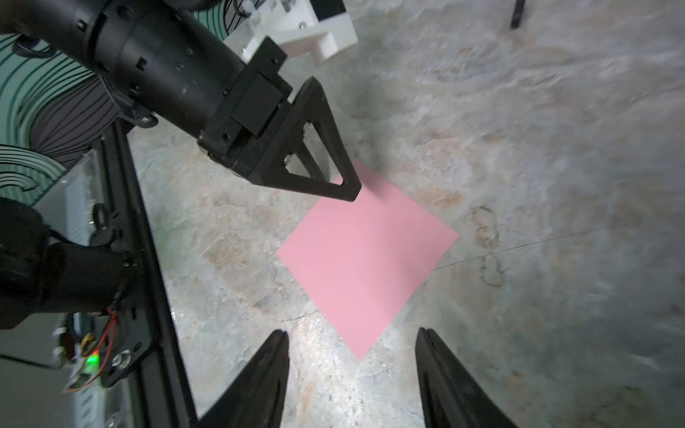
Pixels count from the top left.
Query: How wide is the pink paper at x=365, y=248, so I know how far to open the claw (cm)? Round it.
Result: 12 centimetres.
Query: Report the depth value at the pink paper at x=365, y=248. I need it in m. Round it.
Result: 0.21 metres.
